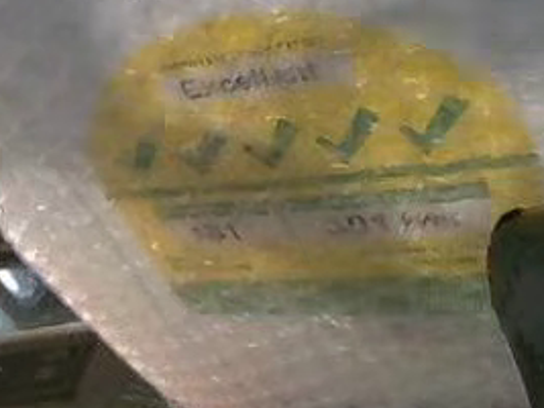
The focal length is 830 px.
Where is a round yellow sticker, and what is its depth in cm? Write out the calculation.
Pixel: (318, 168)
Edges: (95, 166), (537, 153)
Apparent size = sqrt((537 - 95)^2 + (166 - 153)^2) = 442 px
Actual size ≈ 8.0 cm
Distance from the camera = focal length * actual size / apparent size = 830 * 8.0 / 442 = 15.0 cm
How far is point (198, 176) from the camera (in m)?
0.16
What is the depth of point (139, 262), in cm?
18.5
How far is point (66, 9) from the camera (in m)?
0.14
